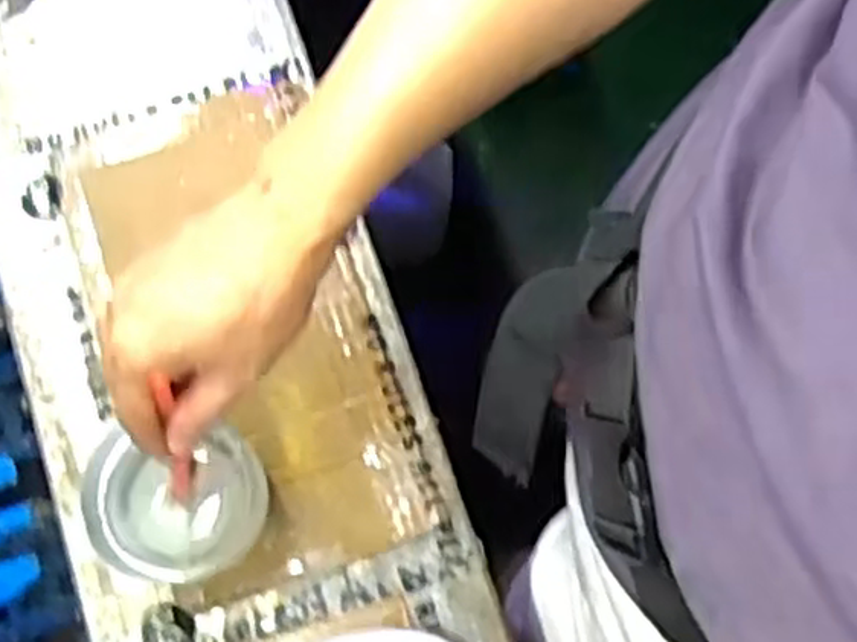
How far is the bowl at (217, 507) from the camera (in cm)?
59.0
